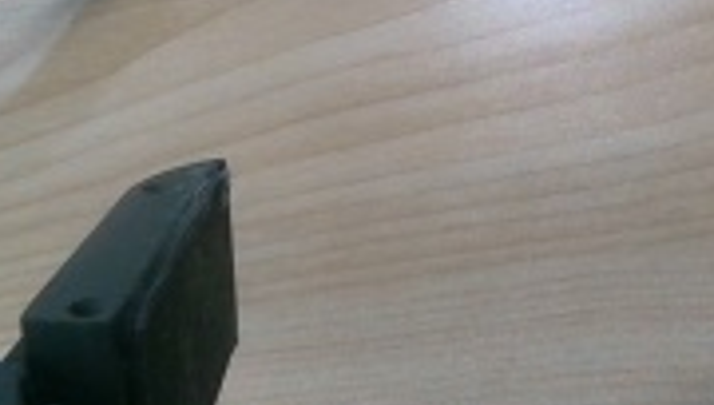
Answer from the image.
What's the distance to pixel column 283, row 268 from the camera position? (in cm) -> 14.7 cm, roughly.
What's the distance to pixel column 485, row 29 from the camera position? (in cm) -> 17.0 cm, roughly.
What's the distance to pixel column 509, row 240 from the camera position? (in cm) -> 13.9 cm, roughly.
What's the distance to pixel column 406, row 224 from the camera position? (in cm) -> 14.6 cm, roughly.
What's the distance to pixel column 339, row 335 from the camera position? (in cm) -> 13.6 cm, roughly.
